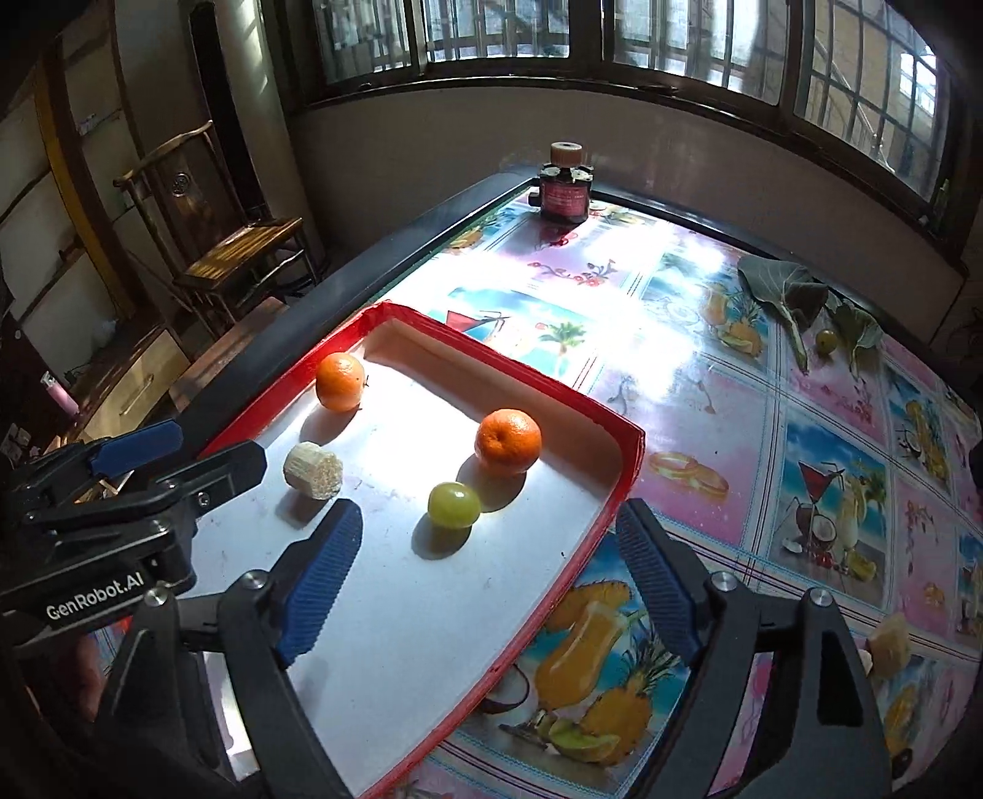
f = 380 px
(1) If the picture were mirrored top-to-bottom, would the small bottle at pixel (564,179) then sit nearer the top edge than the orange at pixel (510,439)?
Solution: no
(2) When resizing the outline of the small bottle at pixel (564,179) to match the green grape at pixel (452,506), would a scale factor below 1 be an error?
Solution: no
